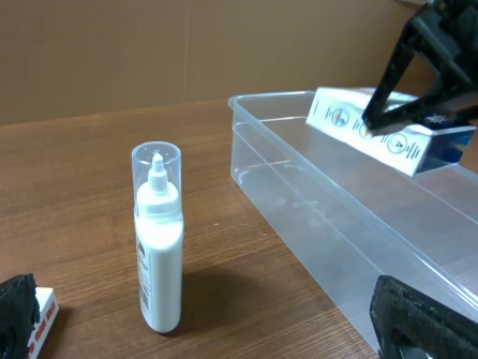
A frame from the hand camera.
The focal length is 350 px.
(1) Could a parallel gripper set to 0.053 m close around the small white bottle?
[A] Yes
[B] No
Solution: A
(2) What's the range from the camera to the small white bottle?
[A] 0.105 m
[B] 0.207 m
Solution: B
